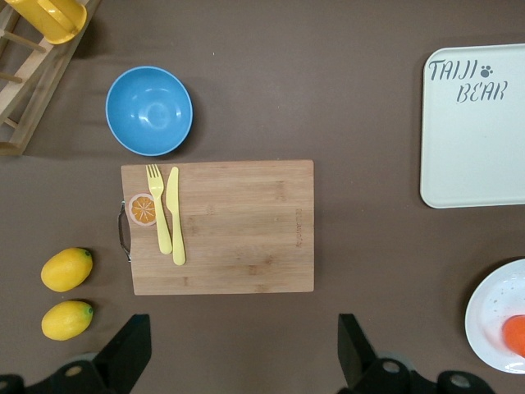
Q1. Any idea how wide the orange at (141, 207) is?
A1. 4.4 cm

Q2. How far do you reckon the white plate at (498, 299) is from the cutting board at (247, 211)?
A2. 49.7 cm

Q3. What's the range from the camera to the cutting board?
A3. 55.6 cm

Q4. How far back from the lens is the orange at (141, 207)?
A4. 55.3 cm

